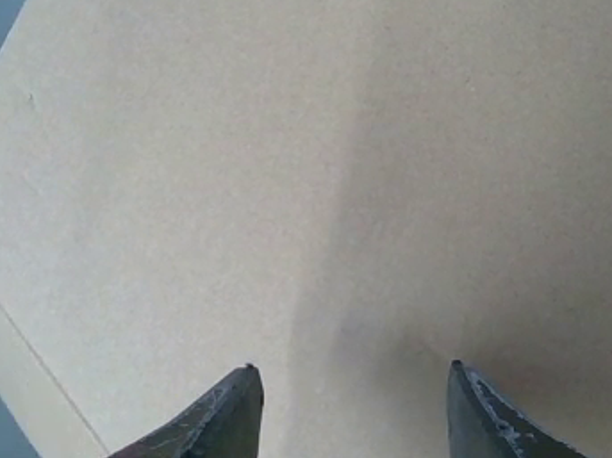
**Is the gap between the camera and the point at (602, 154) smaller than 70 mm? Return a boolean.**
False

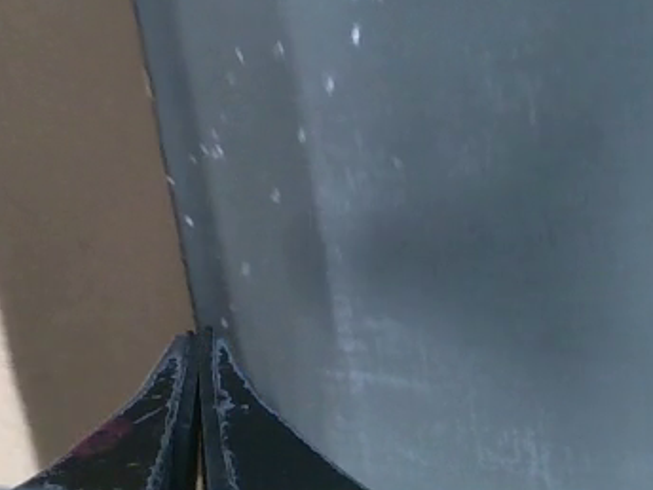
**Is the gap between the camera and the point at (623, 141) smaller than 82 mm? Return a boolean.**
False

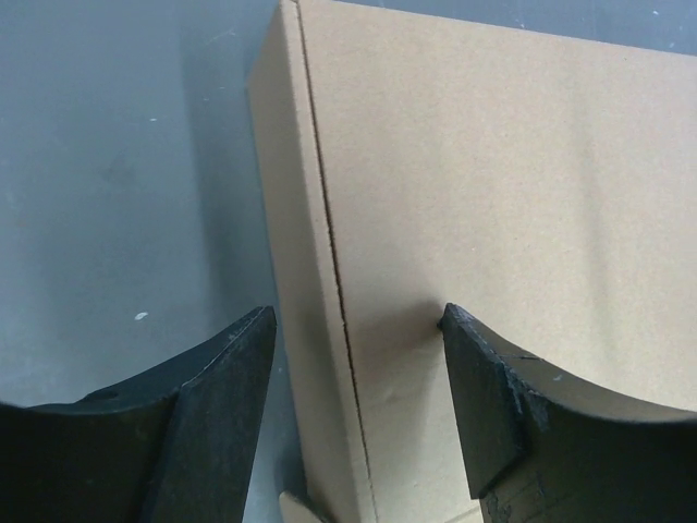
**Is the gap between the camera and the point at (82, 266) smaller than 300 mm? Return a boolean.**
True

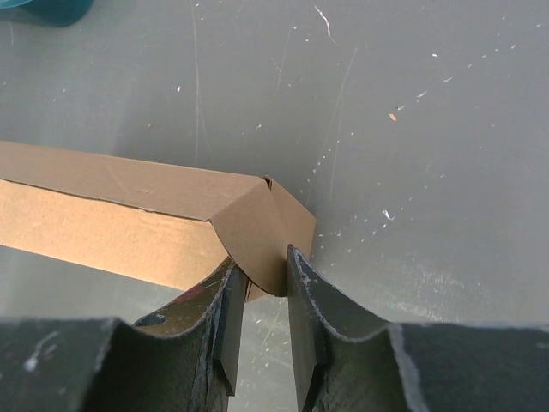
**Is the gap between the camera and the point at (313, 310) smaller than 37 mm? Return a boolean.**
False

